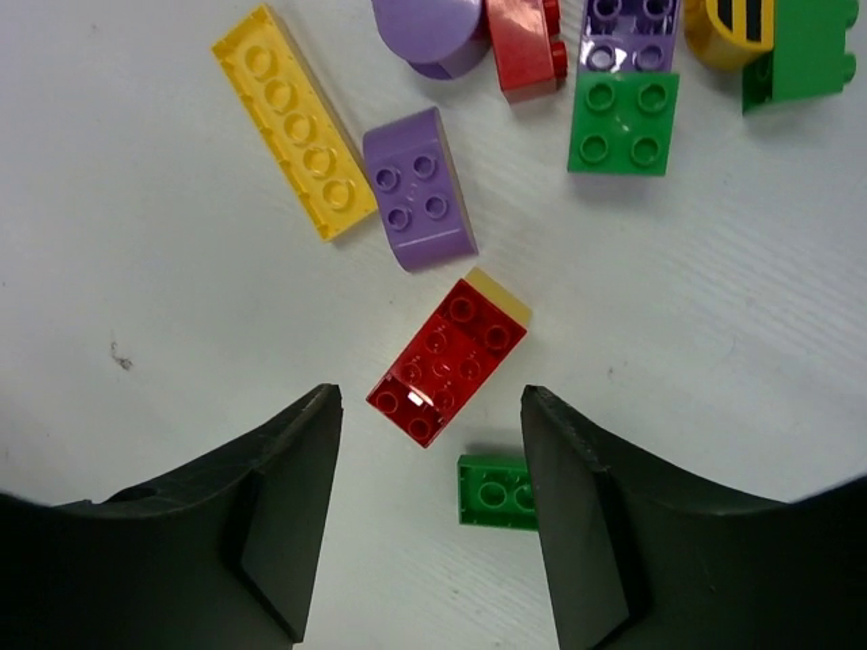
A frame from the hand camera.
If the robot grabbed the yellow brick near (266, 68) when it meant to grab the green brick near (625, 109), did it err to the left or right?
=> left
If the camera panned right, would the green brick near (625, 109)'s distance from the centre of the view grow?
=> no
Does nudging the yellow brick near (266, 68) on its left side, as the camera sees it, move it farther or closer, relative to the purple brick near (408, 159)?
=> closer
